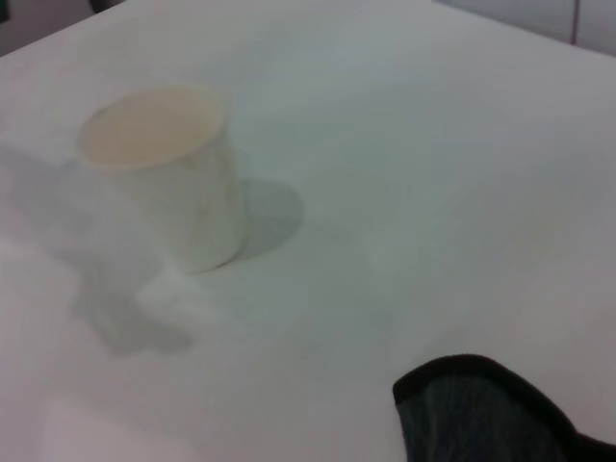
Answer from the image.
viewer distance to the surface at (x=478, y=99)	16 inches
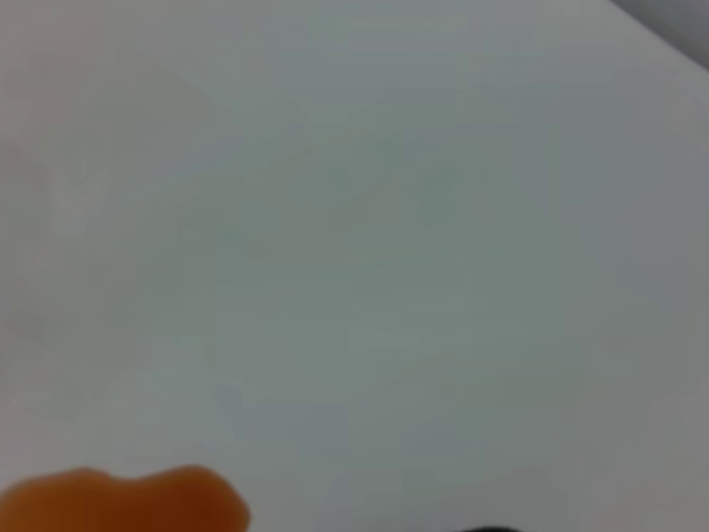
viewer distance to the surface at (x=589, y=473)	10 inches
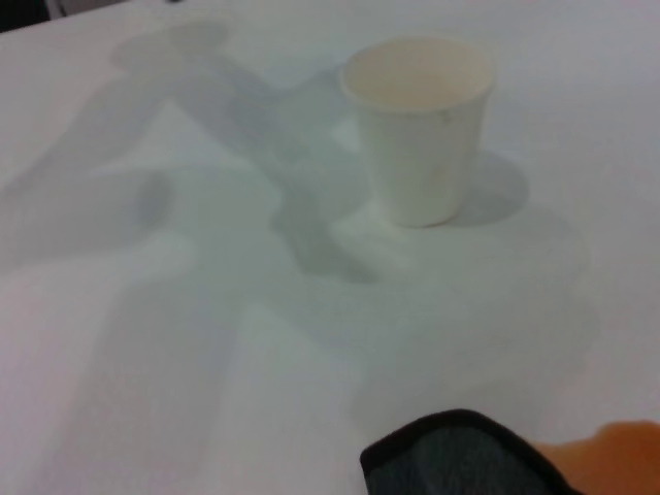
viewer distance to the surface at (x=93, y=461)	11 inches
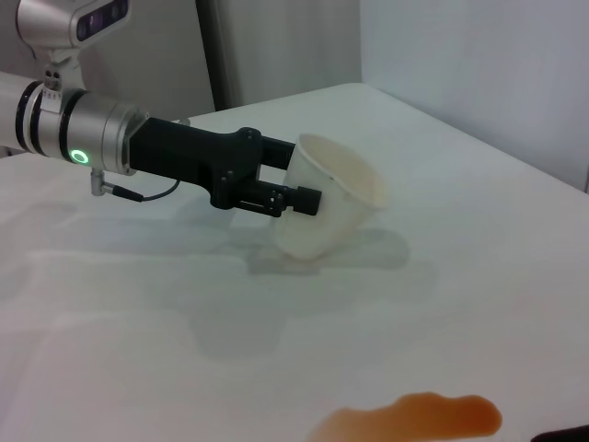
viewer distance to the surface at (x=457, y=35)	26 inches
